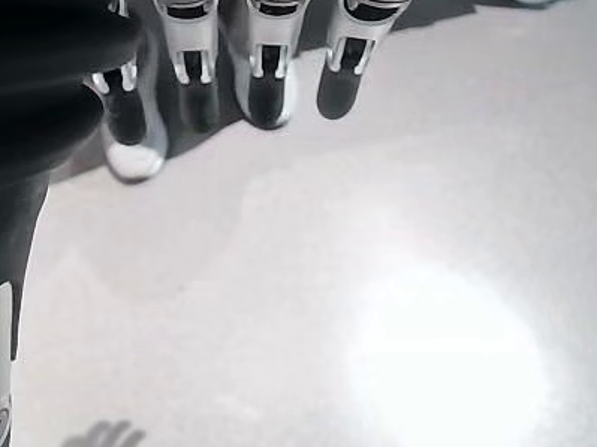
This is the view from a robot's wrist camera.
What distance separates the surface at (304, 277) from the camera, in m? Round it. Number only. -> 0.60
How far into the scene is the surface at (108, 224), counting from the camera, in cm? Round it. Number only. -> 65
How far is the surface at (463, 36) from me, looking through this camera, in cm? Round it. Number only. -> 76
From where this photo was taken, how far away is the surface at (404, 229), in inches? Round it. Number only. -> 25
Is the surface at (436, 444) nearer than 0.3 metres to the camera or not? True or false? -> false
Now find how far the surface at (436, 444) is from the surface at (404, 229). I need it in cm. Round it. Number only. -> 25
